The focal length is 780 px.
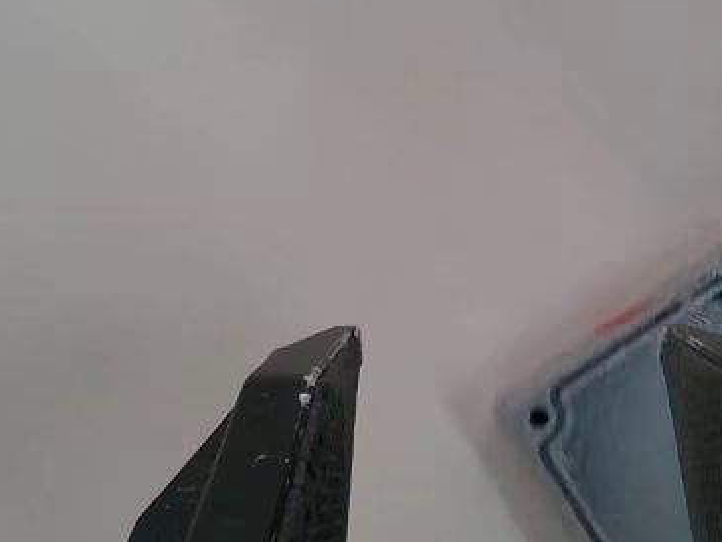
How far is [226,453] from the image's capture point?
0.228 feet

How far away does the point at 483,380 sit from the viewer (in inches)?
6.64

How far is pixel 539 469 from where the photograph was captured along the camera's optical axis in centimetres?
16.1

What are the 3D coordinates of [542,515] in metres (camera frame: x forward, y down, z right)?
(0.167, 0.054, 0.040)

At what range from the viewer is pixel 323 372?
7.9 centimetres

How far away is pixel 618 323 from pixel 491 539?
0.054 m

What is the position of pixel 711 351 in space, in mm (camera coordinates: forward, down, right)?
(82, 9, 38)

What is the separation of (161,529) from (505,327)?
0.115m

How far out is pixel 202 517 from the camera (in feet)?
0.212

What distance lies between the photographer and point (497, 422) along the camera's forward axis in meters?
0.168

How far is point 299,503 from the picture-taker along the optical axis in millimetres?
66

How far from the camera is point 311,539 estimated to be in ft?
0.229

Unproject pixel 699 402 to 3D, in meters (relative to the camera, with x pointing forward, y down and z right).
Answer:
(0.084, 0.015, 0.038)

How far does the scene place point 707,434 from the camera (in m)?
0.081
